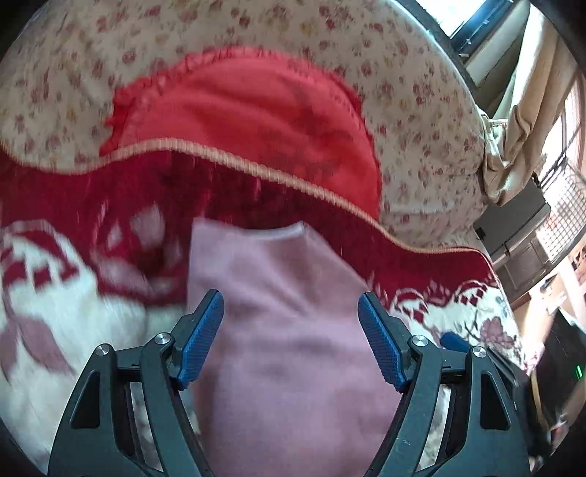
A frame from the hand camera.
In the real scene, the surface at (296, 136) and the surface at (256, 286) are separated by 16.1 cm, point to point.
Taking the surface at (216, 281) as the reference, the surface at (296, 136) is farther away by 7.4 cm.
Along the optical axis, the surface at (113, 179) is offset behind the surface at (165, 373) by 9.4 cm.
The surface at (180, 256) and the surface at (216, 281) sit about 3.9 cm from each other.
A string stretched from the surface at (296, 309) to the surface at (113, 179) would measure 19.9 cm.
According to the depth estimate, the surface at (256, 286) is 16.1 cm from the camera.
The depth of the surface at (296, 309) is 17.7 cm.
